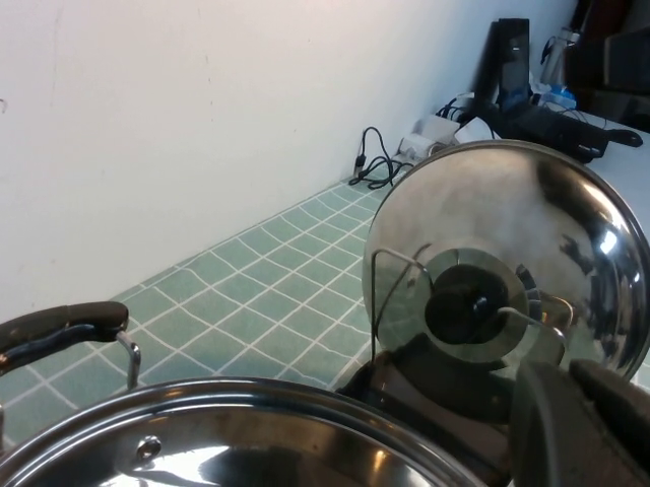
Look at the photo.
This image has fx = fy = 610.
Query: Looking at this photo, would you say the spot at [553, 75] is nearer to the camera than the spot at [122, 103]?
Result: No.
Query: Estimate depth: the spot at [111, 143]. No need to be exact.
Result: 18in.
Query: Looking at this photo, what's the depth of the spot at [51, 114]? No need to be exact.
Result: 16in.
Query: i need the depth for the spot at [149, 209]
No need to be exact.
Result: 21in.
